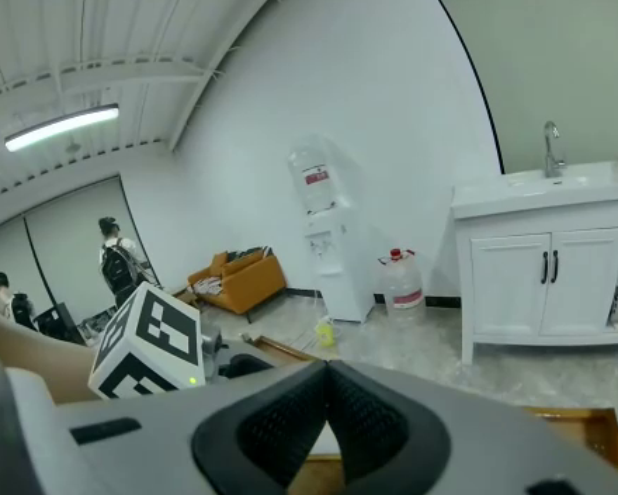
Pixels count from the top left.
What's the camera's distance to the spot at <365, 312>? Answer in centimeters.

149.3 cm

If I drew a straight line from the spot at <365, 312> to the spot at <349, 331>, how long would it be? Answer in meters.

0.191 m

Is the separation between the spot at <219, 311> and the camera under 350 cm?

Yes

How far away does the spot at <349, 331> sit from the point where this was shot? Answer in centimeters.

142.2 cm

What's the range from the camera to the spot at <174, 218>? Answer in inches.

128.2 in

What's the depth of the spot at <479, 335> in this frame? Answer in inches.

27.7 in

